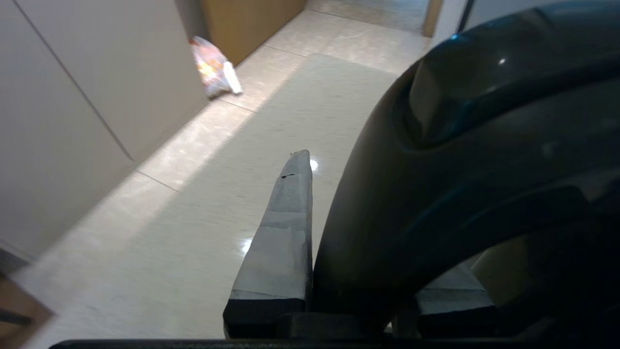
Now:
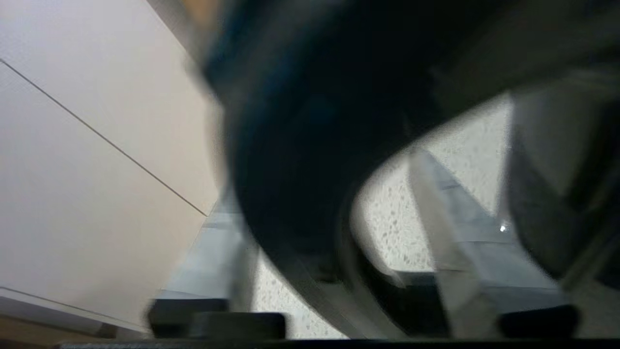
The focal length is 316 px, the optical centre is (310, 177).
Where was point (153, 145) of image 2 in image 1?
[100, 68]
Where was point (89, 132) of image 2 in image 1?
[29, 25]
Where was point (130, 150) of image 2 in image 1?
[72, 62]
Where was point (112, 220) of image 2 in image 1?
[24, 127]
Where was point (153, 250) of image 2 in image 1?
[61, 173]
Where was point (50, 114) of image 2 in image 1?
out of view
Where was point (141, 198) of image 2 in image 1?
[66, 117]
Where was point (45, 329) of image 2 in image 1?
out of view
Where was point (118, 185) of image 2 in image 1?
[44, 93]
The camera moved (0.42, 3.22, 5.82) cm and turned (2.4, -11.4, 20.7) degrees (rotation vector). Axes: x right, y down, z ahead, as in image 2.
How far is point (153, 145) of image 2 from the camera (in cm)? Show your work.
In image 1: (100, 68)
Lens distortion: small
Without the rotation = (100, 68) rotated by (-2.4, 11.4, -20.7) degrees = (162, 154)
Disparity in x = 162 - 153 = 9 px, too small to triangulate
Depth by eye ≈ 126.8 cm
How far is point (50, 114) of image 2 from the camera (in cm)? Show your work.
In image 1: out of view, so can't triangulate
Depth by eye ≈ 98.0 cm
